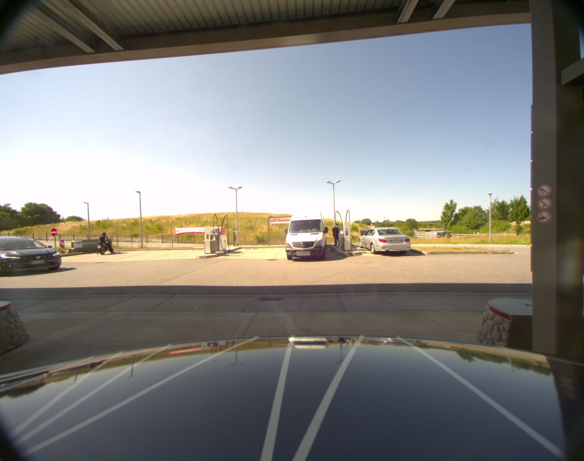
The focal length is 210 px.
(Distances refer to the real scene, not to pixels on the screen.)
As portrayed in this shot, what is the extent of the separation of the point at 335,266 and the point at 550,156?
776 cm

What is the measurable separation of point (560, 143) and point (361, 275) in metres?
6.00

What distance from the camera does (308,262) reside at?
10271mm

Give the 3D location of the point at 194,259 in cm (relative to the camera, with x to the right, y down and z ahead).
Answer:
(-584, 155, 1212)

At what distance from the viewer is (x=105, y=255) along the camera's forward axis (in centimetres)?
1579

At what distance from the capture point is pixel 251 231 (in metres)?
40.8

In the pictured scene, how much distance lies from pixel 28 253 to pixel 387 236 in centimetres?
1676

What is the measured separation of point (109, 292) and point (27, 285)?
165 inches

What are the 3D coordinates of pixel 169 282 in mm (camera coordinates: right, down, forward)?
(-4148, 1681, 6894)

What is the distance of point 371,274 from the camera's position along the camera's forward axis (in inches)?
281

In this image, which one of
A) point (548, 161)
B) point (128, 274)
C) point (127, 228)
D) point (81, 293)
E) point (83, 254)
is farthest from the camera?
point (127, 228)

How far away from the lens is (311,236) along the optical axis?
1027 centimetres

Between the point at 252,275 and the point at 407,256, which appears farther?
the point at 407,256

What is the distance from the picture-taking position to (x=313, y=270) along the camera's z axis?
8.25 metres

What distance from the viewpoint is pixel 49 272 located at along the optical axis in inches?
381

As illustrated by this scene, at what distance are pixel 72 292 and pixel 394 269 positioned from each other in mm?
10702

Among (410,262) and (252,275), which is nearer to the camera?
(252,275)

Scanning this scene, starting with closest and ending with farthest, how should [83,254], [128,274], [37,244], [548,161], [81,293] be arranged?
[548,161] → [81,293] → [128,274] → [37,244] → [83,254]

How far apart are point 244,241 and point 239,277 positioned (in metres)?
30.1

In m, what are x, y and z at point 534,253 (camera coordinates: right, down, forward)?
(2.07, 0.18, 1.76)

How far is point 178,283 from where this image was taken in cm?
679

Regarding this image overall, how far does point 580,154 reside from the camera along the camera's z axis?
153cm
